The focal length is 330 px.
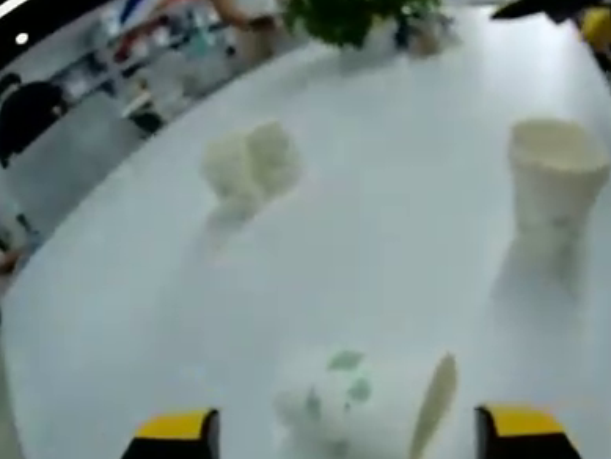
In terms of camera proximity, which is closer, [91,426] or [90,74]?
[91,426]

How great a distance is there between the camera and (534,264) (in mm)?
217

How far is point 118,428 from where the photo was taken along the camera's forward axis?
23.5 cm

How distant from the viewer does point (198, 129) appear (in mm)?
830

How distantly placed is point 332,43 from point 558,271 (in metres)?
0.769

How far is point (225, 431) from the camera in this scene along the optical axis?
0.206 metres

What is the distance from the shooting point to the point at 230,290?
1.041ft

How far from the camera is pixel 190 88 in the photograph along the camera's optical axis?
8.161ft

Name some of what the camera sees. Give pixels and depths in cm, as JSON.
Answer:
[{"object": "tipped paper cup", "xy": [371, 409], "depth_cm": 13.1}, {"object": "white table", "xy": [117, 338], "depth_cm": 32.8}]

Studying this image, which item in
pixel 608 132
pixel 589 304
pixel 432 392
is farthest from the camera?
pixel 608 132

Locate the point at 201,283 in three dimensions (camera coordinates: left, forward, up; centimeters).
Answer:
(11.1, 34.2, -5.5)

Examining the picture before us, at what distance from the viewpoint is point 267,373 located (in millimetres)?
234

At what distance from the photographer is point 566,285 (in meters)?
0.192

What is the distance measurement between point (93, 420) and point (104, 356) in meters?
0.081

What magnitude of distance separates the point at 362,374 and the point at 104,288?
421 millimetres

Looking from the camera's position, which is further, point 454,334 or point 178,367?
point 178,367

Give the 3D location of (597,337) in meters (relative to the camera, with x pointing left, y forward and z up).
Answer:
(-0.196, 0.153, -0.067)

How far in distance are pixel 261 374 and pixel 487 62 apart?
29.41 inches
